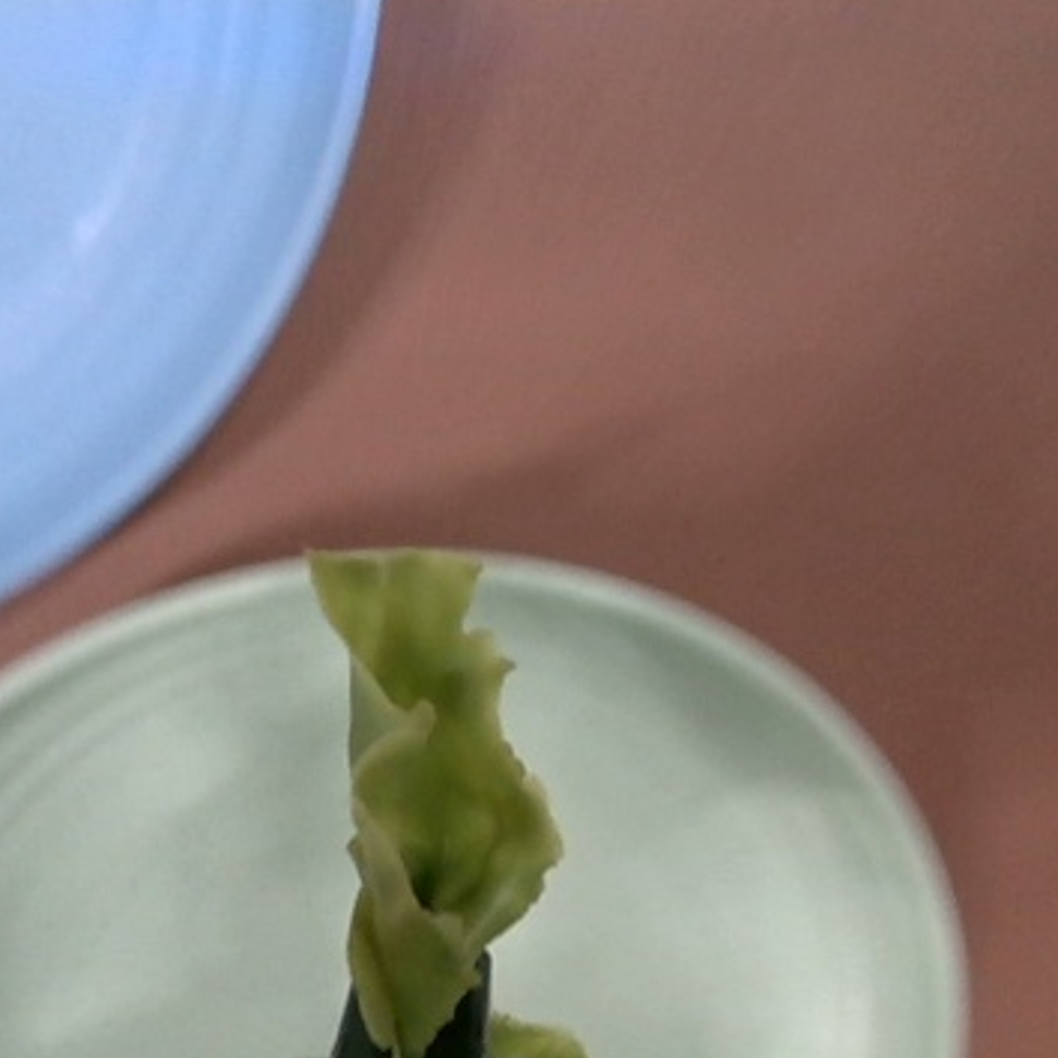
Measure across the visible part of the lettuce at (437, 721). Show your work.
Real span ≈ 5.4 cm
Endpoints: (421, 549), (464, 993)
Apparent span = √((464 - 421)² + (993 - 549)²) = 446 px
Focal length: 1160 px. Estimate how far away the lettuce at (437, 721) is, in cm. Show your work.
Distance = focal length · real span / apparent span = 1160 · 5.4 / 446 = 14.0 cm
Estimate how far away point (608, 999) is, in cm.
20.5
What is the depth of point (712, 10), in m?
0.173
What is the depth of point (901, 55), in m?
0.180
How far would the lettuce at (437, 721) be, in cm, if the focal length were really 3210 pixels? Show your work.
Distance = focal length · real span / apparent span = 3210 · 5.4 / 446 = 38.9 cm
